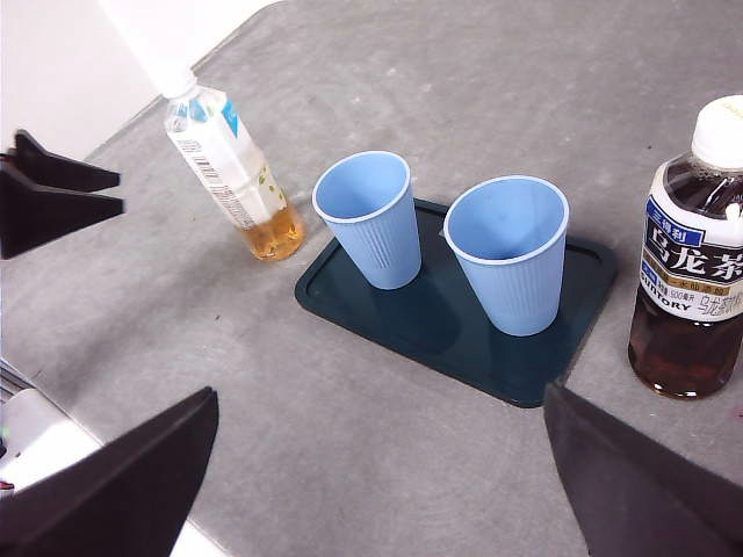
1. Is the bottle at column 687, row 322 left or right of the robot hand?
right
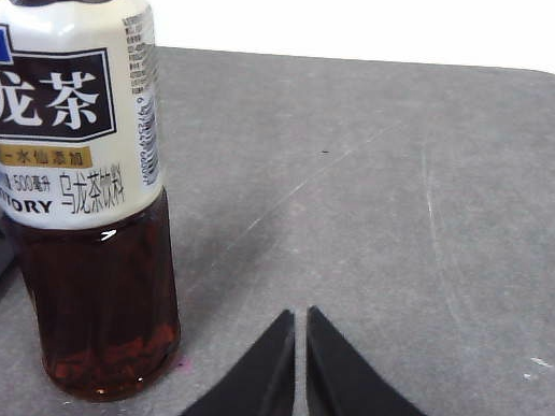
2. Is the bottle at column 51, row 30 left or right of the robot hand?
left
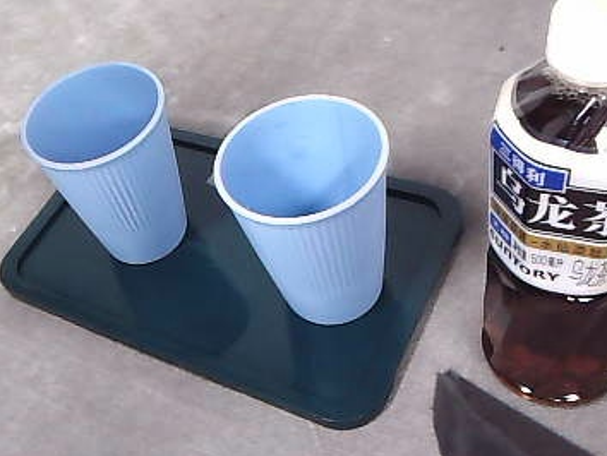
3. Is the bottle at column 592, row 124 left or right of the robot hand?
right
